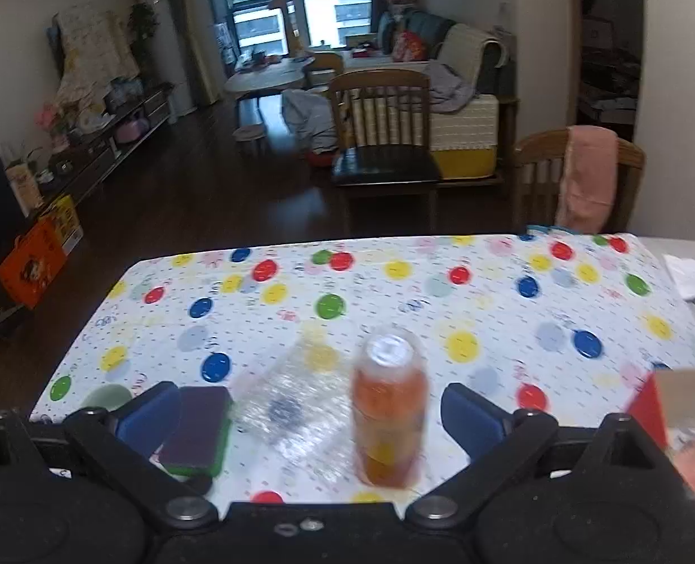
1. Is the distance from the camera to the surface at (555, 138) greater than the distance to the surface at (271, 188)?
no
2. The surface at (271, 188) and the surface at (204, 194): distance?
0.46 meters
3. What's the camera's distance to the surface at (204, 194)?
2.59 meters
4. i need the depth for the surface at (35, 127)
2.31 meters
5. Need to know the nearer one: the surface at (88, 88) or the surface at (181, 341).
the surface at (181, 341)
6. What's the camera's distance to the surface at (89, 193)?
2.72 meters
